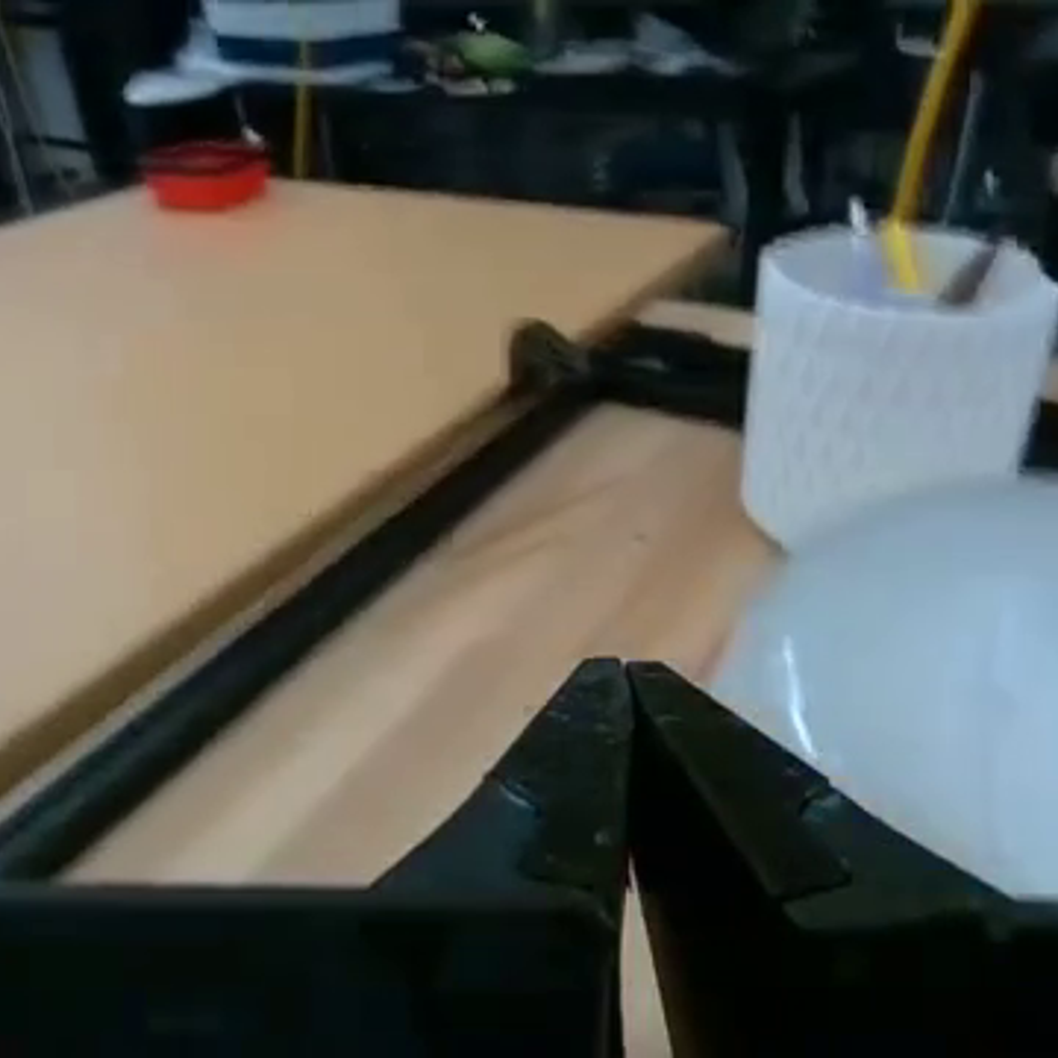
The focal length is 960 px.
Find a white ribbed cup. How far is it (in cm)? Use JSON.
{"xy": [894, 383], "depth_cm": 36.2}
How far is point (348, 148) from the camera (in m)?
2.258
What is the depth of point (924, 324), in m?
0.349
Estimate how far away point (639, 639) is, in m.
0.385
